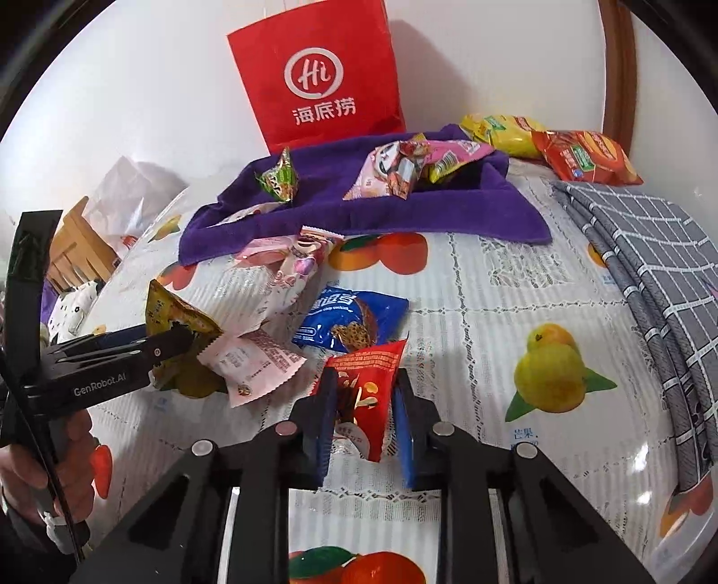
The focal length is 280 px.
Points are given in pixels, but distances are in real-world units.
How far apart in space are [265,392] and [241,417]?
0.099 feet

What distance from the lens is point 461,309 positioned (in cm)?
18.3

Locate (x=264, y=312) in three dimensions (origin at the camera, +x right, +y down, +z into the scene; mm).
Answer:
(-64, 4, 169)

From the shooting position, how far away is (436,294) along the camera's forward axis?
7.70 inches

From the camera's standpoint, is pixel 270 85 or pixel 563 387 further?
pixel 270 85

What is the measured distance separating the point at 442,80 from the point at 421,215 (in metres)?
0.369

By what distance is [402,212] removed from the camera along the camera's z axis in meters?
0.227

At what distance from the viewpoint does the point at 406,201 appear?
8.67 inches

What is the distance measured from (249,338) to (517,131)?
1.487ft

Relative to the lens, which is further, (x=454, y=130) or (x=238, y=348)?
(x=454, y=130)

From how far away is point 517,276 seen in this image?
0.193 m

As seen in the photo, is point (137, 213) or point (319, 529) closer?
point (319, 529)

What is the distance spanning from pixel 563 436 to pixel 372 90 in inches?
17.21

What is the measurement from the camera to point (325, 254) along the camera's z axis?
0.730 feet

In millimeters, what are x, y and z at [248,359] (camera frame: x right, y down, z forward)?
(-73, 34, 161)

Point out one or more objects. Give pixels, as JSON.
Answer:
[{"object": "red snack packet", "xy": [366, 395]}]

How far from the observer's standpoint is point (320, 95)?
31.3cm

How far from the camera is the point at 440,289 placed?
197mm
